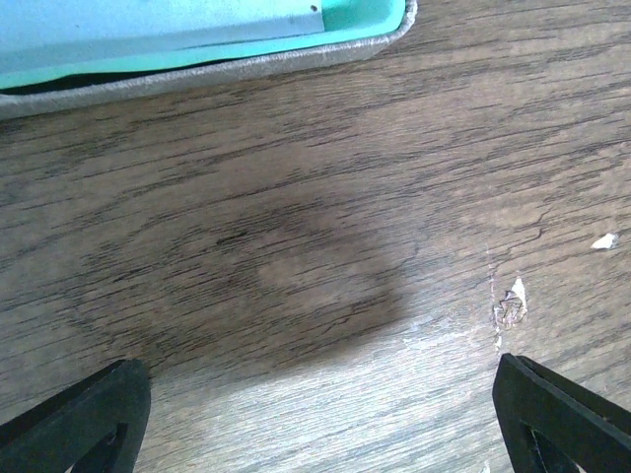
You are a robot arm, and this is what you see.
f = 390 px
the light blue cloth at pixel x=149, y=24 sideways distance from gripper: Left 1.5 in
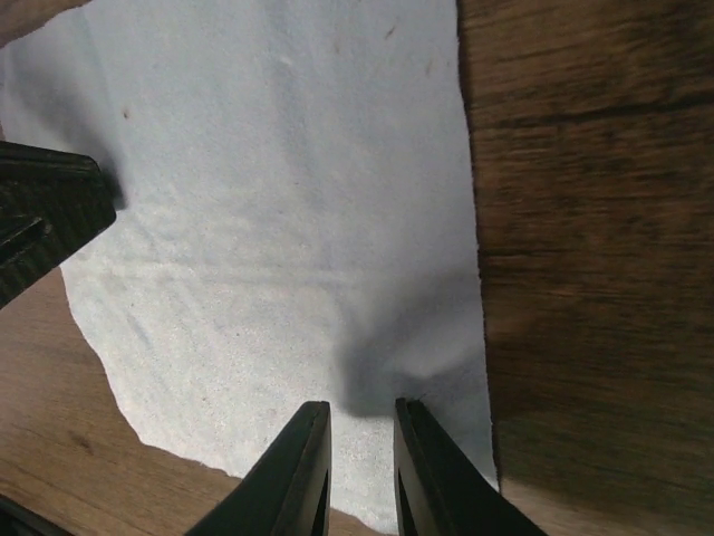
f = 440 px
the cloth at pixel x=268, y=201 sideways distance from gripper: Left 0.8 in
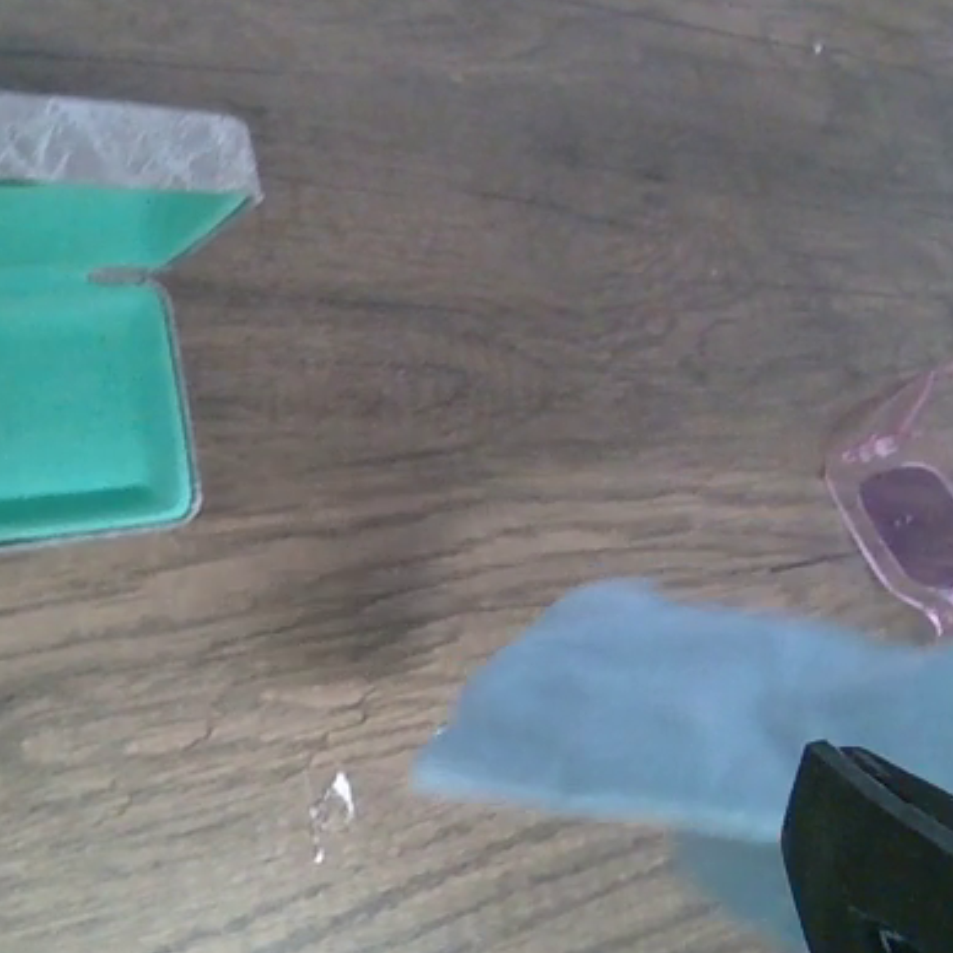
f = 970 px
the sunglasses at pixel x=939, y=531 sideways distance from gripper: Right 9.0 in
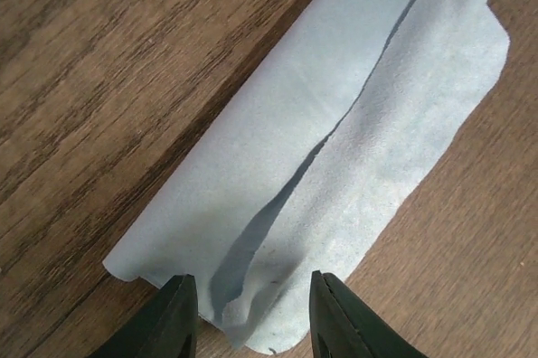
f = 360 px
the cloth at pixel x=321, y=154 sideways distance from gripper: Right 0.8 in
